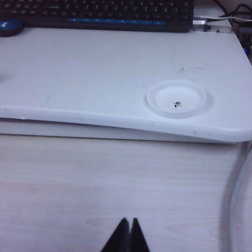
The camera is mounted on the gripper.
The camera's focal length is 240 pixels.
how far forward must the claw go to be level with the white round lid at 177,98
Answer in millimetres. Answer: 200
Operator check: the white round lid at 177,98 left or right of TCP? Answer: right
